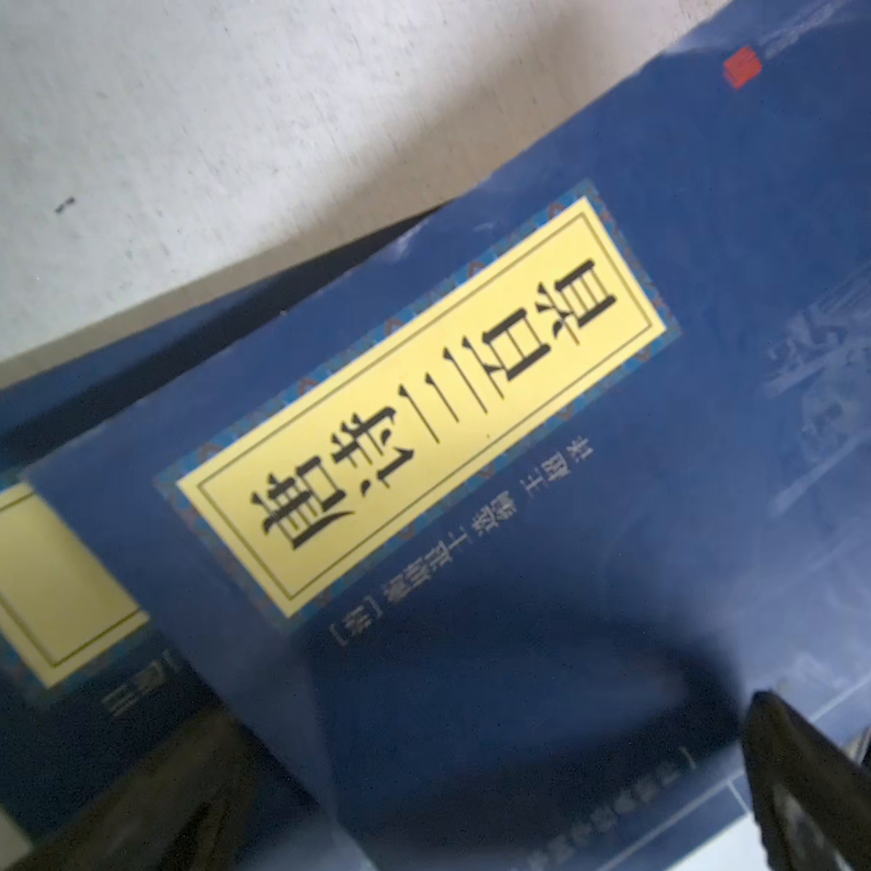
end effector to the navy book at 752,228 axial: 5 cm.
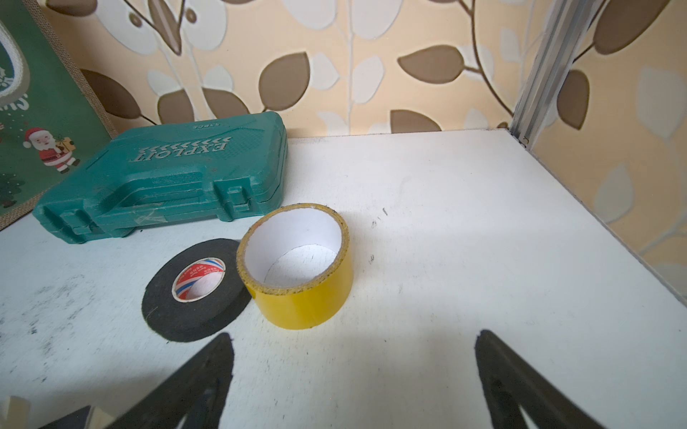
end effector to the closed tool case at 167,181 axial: 21 cm.
